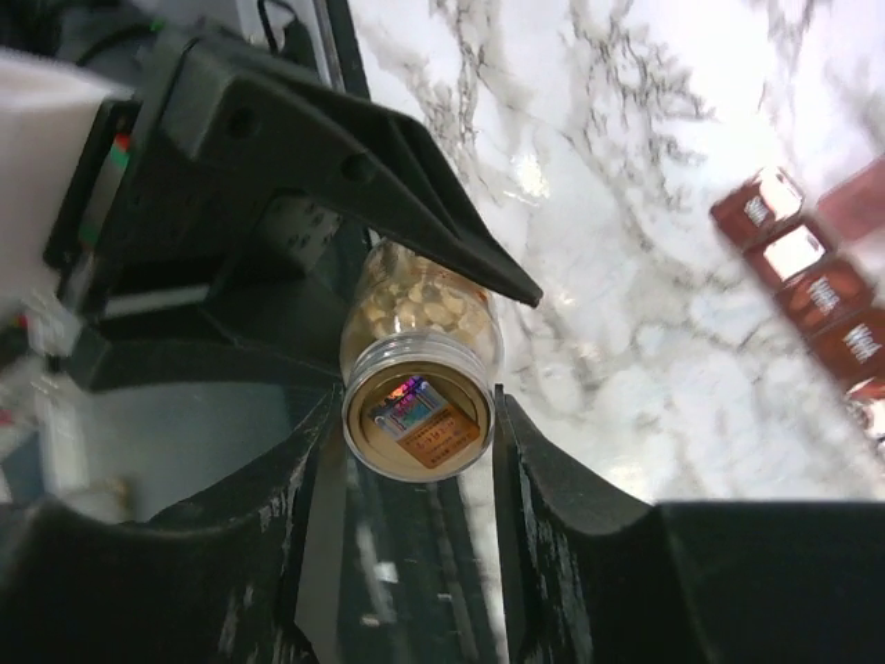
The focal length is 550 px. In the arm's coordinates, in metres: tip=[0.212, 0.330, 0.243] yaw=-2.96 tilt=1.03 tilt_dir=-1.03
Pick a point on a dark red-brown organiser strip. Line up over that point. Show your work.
Dark red-brown organiser strip: at (816, 298)
Where the gripper would land: (424, 406)
Gap right in the image: about 0.108 m
Gap up in the image: about 0.043 m
Image right, in the arm's axes = (cos(yaw), sin(yaw)) = (cos(-2.96), sin(-2.96)) = (-0.984, -0.181)
Image up, in the arm's axes = (-sin(yaw), cos(yaw)) = (0.181, -0.984)
Move = gap right * image right + gap up * image up = 0.108 * (-0.984, -0.181) + 0.043 * (0.181, -0.984) = (-0.098, -0.062) m
Target = tip + move = (0.212, 0.330) + (-0.098, -0.062) = (0.114, 0.268) m
Distance to move = sqrt((-0.098)^2 + (-0.062)^2) = 0.116 m
Already lined up (within 0.02 m)? 0.116 >= 0.02, so no
